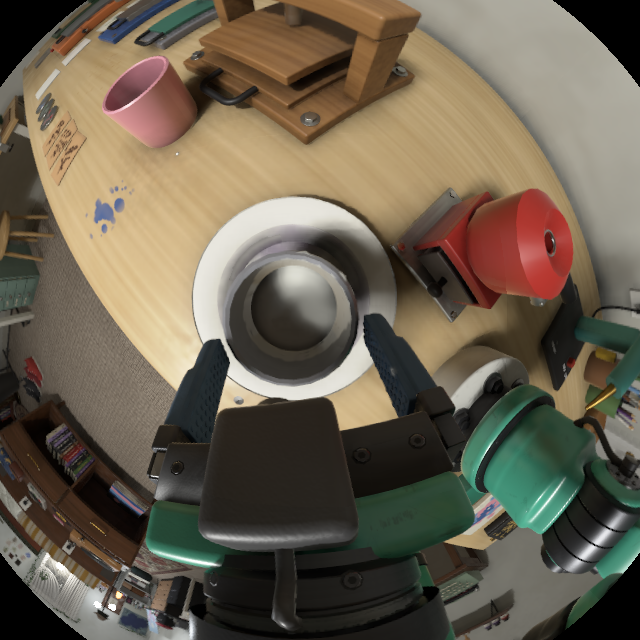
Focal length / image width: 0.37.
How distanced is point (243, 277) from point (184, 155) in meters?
0.18

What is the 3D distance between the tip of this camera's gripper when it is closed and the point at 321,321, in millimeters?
51

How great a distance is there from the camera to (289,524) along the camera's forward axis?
0.081 feet

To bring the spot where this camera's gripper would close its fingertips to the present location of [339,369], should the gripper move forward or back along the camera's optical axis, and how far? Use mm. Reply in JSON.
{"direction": "forward", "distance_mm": 72}

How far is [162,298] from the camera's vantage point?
0.19 metres

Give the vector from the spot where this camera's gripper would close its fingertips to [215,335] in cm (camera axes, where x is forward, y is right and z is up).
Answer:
(5.9, -7.3, -0.2)

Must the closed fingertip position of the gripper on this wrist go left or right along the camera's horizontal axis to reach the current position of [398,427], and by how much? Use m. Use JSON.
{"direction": "right", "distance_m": 0.035}

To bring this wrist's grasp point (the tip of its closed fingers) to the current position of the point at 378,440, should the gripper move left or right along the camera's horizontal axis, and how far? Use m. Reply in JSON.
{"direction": "right", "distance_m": 0.029}

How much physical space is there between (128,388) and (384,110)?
1.61 metres

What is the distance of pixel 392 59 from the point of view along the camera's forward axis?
10.4cm

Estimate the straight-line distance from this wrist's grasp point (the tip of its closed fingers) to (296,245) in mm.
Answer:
97

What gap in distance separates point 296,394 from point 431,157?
0.881 feet

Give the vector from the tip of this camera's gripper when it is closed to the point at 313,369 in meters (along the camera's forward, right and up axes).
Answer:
(0.008, 0.011, -0.017)

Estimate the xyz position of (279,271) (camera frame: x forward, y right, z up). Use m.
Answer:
(0.167, -0.029, 0.035)

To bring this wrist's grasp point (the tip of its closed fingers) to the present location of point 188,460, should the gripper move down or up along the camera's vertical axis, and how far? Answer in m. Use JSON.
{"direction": "down", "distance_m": 0.028}

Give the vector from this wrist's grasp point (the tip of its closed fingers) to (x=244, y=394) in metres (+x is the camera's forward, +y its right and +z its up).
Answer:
(0.089, -0.059, -0.061)

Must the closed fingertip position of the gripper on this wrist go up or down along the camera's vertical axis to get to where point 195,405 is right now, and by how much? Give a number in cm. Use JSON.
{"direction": "down", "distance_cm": 2.2}

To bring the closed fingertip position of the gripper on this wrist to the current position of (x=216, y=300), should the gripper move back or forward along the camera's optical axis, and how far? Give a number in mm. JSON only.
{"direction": "forward", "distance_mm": 56}

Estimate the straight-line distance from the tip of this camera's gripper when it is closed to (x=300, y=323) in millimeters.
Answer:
48

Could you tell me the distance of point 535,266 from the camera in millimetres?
90
